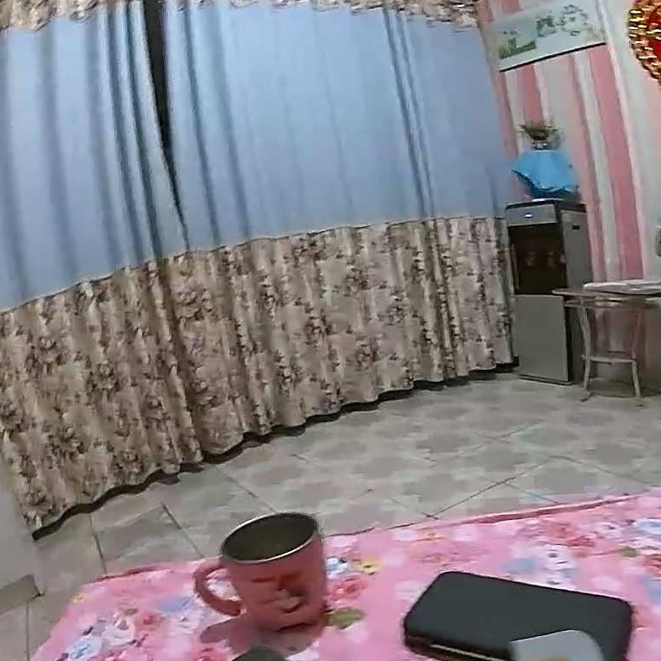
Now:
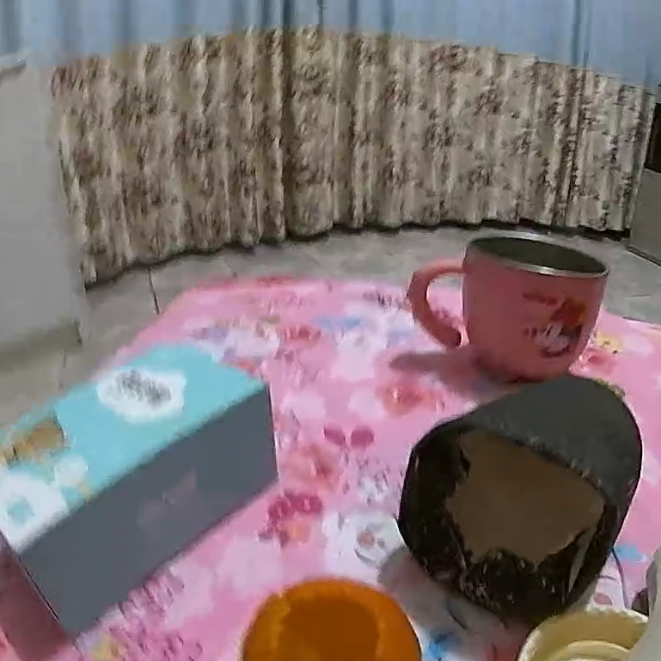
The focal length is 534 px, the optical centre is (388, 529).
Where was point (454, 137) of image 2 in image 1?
[333, 324]
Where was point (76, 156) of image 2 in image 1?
[1, 412]
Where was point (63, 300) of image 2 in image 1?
[14, 553]
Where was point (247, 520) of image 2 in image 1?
out of view
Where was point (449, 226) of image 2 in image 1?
[350, 410]
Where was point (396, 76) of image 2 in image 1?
[266, 280]
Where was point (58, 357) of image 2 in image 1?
[20, 608]
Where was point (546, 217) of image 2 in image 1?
[437, 374]
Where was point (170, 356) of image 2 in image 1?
out of view
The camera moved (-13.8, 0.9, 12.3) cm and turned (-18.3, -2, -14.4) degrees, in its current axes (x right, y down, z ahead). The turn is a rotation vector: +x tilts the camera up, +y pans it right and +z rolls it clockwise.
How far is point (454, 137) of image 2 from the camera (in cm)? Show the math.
Match in image 1: (333, 324)
Lens distortion: too large to triangulate
Estimated depth ≈ 187.5 cm
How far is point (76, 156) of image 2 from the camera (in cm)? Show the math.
Match in image 1: (1, 412)
Lens distortion: too large to triangulate
Estimated depth ≈ 127.5 cm
